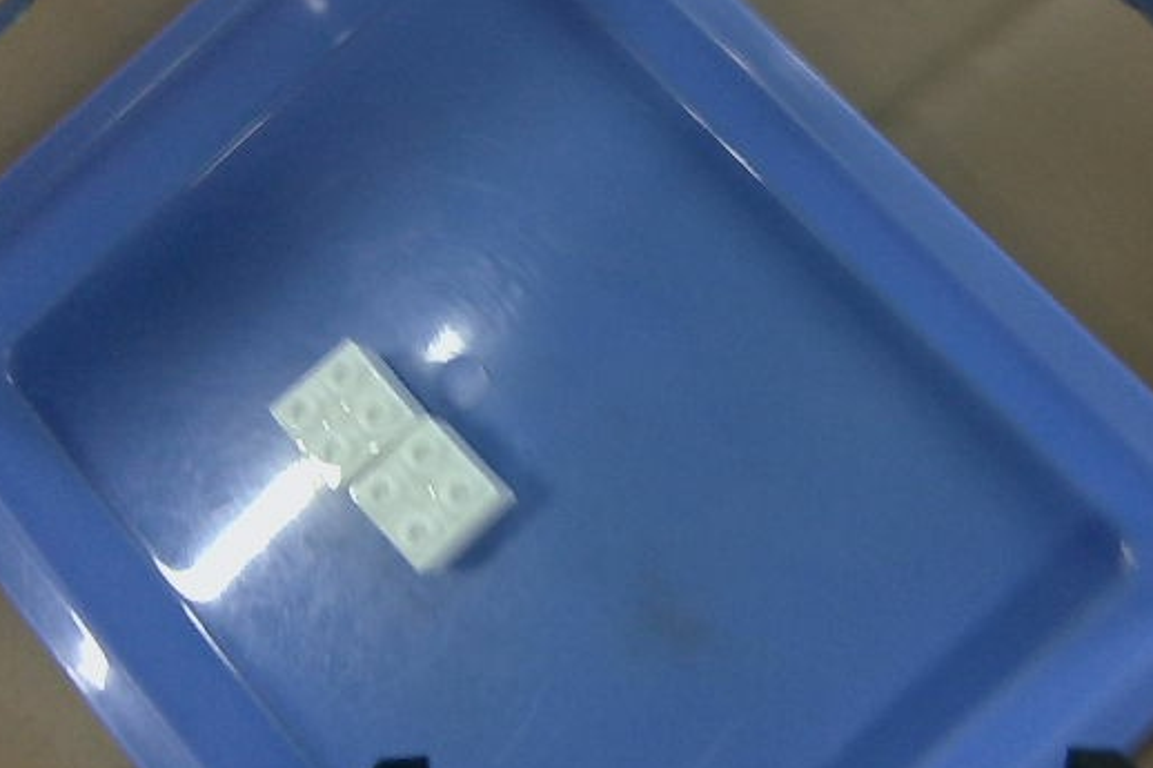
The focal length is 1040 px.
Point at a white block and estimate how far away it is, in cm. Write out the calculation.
Location: (430, 495)
Edges: (386, 536), (473, 452)
Span in pixels = sqrt((473 - 386)^2 + (536 - 452)^2) = 121 px
Physical span ≈ 3.4 cm
Depth = focal length * physical span / span in pixels = 1040 * 3.4 / 121 = 29.2 cm
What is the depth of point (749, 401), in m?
0.303
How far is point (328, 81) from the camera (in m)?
0.334
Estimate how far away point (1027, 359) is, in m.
0.271
